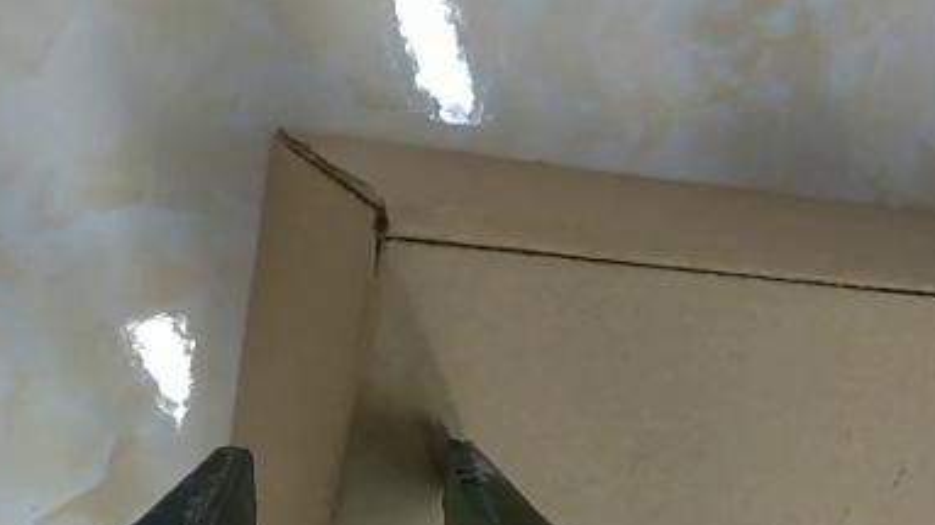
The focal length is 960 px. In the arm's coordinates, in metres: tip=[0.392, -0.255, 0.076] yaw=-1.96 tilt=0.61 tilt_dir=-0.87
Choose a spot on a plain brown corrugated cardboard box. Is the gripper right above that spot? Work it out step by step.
Plain brown corrugated cardboard box: at (823, 418)
Going straight down, the gripper lands at: (345, 471)
Offset right in the picture ≈ 0.085 m
Offset up in the picture ≈ 0.000 m
Picture right, in the arm's axes = (cos(yaw), sin(yaw)) = (cos(-1.96), sin(-1.96)) = (-0.379, -0.925)
Picture up, in the arm's axes = (-sin(yaw), cos(yaw)) = (0.925, -0.379)
Move = offset right * picture right + offset up * picture up = 0.085 * (-0.379, -0.925) + 0.000 * (0.925, -0.379) = (-0.032, -0.079) m
Target = tip + move = (0.392, -0.255) + (-0.032, -0.079) = (0.360, -0.334) m
Length of the move = sqrt((-0.032)^2 + (-0.079)^2) = 0.085 m
Lined up (within 0.02 m)? 0.085 >= 0.02, so no
